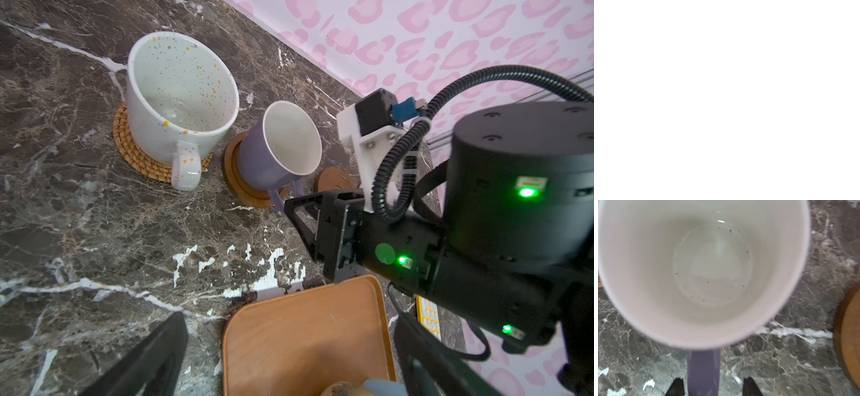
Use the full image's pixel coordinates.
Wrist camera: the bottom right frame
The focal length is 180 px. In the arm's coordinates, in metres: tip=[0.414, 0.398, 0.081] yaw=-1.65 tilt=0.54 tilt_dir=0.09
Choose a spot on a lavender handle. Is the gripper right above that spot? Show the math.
Lavender handle: pixel (703, 375)
Going straight down, the gripper lands at: (709, 388)
Error right in the image: about -0.001 m
Error up in the image: about 0.012 m
Image right, in the arm's axes = (cos(yaw), sin(yaw)) = (cos(-1.65), sin(-1.65)) = (-0.079, -0.997)
Image up, in the arm's axes = (-sin(yaw), cos(yaw)) = (0.997, -0.079)
Move = error right * image right + error up * image up = -0.001 * (-0.079, -0.997) + 0.012 * (0.997, -0.079) = (0.012, 0.000) m
Goal = tip + move = (0.414, 0.398) + (0.012, 0.000) = (0.426, 0.398) m
Length of the move = sqrt(0.012^2 + 0.000^2) = 0.012 m
Lined up (within 0.02 m)? 0.012 < 0.02, so yes
